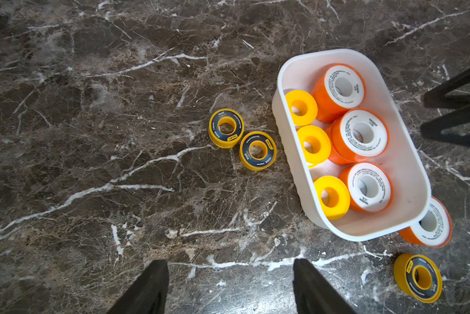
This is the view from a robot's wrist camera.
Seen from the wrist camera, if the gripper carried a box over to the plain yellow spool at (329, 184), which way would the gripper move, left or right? right
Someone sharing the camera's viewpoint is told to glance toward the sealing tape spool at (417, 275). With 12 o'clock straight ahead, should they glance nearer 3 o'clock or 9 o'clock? 3 o'clock
